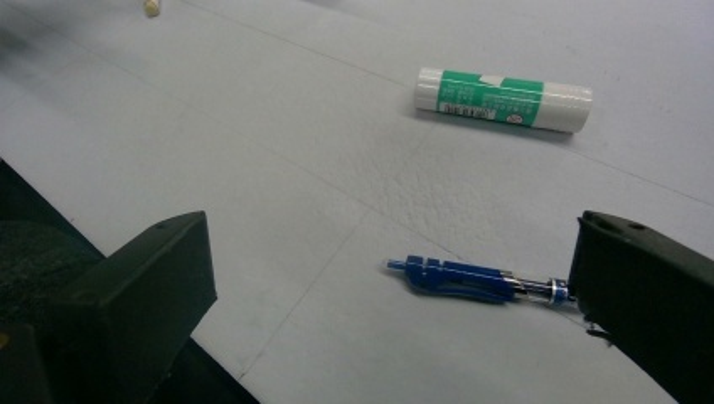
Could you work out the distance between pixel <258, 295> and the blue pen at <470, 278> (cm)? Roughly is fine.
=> 11
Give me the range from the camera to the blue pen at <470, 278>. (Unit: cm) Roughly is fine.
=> 17
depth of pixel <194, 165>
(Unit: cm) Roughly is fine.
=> 24
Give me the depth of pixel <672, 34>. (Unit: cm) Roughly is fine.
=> 25
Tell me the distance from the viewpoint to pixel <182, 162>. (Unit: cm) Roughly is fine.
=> 24
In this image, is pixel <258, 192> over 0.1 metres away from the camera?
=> yep
